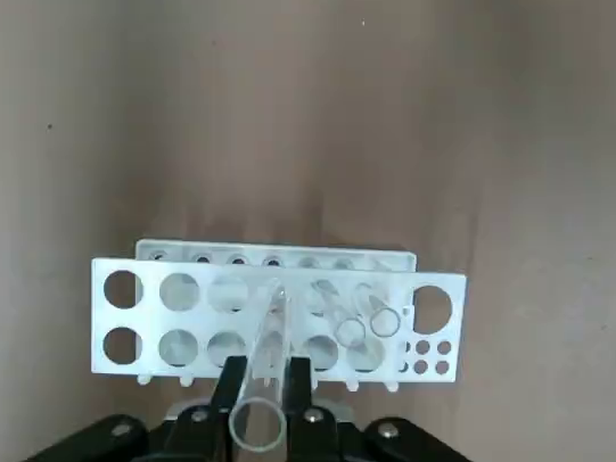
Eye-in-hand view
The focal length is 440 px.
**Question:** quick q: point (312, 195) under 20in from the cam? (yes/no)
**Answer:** Yes.

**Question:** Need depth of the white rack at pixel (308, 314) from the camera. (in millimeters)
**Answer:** About 262mm.

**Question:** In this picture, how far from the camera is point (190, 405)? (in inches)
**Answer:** About 4.4in.

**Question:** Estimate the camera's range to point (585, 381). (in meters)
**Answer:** About 0.392m.

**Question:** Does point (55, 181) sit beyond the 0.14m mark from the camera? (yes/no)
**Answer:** Yes.

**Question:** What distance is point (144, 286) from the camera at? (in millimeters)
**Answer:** About 252mm.

